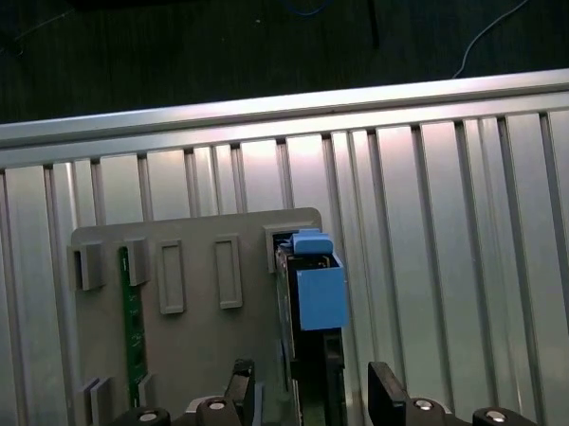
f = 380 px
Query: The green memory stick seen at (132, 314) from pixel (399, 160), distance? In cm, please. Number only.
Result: 25.4
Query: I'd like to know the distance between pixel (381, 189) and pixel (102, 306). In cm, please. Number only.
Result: 25.3
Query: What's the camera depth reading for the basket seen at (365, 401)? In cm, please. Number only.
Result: Not visible
